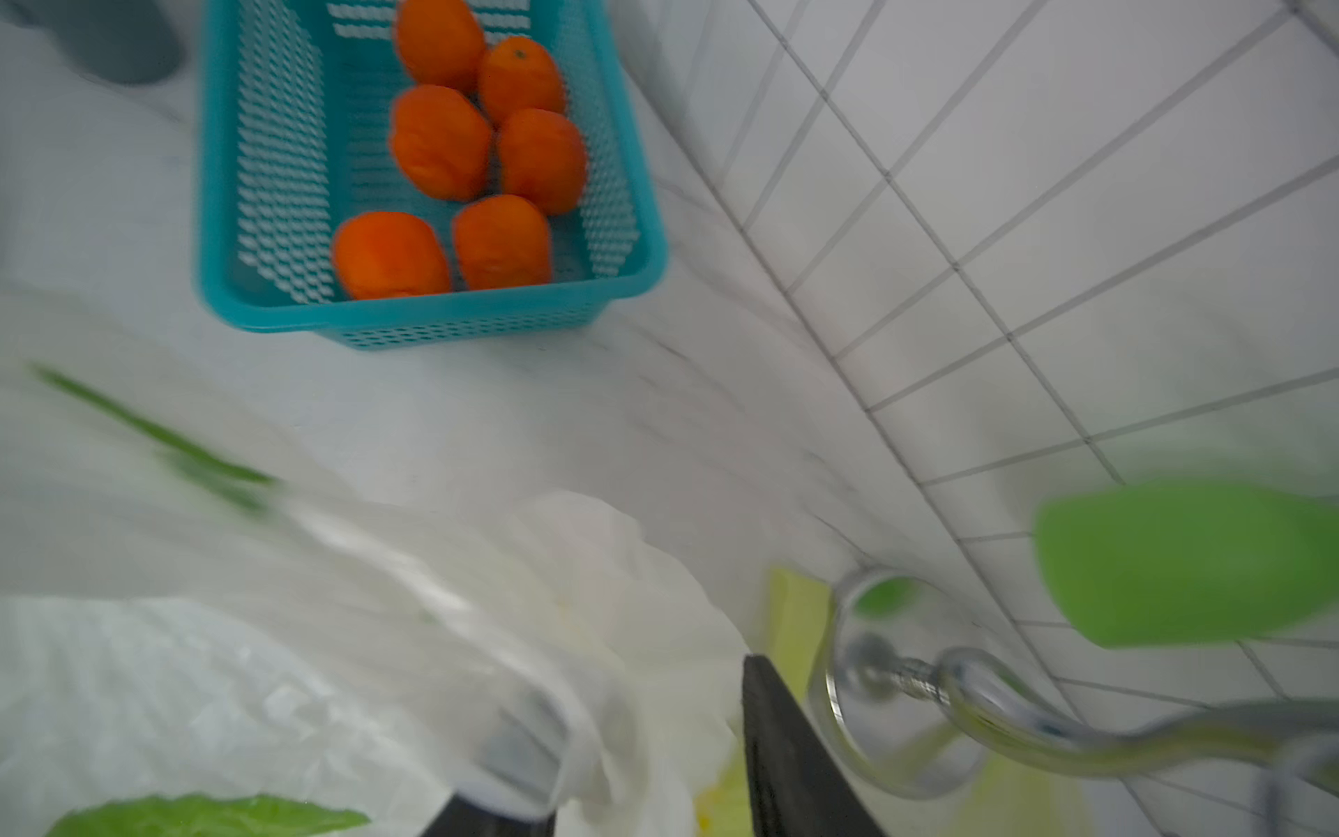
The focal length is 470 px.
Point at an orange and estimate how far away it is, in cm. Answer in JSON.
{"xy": [499, 228], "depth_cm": 33.5}
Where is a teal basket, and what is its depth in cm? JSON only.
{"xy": [304, 77], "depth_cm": 36.7}
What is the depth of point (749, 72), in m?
0.397
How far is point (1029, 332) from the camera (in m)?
0.305
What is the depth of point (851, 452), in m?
0.416
